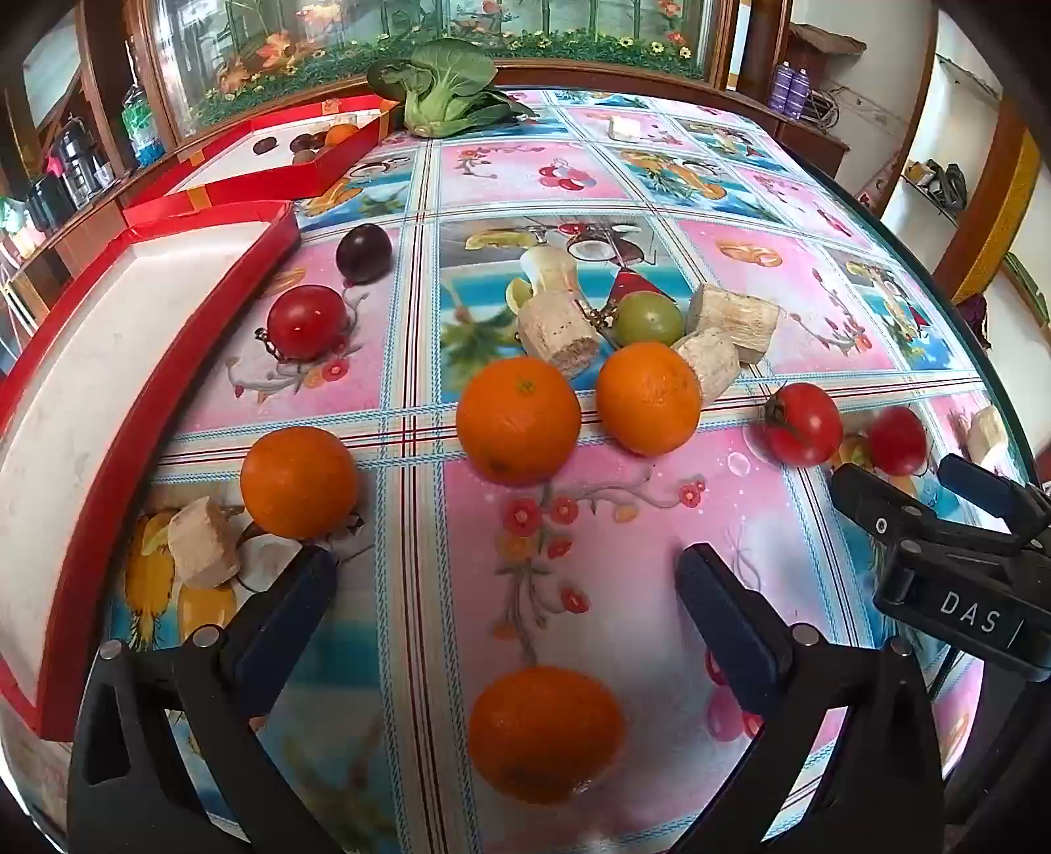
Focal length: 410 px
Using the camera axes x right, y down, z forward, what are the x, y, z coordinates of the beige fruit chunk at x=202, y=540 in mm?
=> [-89, 32, 91]
